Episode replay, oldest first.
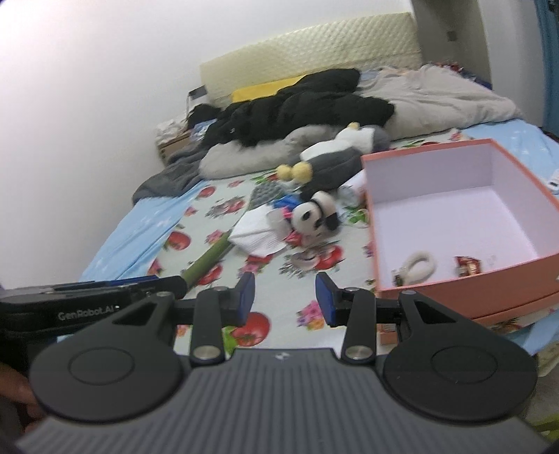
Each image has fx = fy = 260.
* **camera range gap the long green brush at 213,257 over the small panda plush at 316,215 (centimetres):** 8.2
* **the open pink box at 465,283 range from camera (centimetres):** 20.9
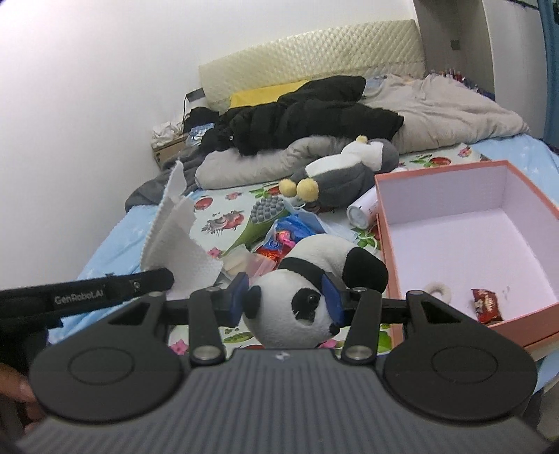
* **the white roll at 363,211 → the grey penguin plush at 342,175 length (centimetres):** 9.7
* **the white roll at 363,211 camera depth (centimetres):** 50.1
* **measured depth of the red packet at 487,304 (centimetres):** 26.2
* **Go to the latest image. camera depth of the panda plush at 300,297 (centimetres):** 13.6
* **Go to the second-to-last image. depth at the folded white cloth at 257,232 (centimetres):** 54.2
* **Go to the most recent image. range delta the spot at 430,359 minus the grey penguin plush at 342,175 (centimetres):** -49.3
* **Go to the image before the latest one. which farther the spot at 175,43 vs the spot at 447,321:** spot at 175,43
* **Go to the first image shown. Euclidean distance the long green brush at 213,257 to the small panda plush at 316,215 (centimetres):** 24.6
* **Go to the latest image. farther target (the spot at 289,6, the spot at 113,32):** spot at 289,6
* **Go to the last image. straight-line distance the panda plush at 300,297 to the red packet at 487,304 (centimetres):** 31.2
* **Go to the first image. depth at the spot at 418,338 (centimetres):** 6.2
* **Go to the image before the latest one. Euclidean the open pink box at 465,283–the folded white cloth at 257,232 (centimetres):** 41.1
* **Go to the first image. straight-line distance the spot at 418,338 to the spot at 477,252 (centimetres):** 40.5
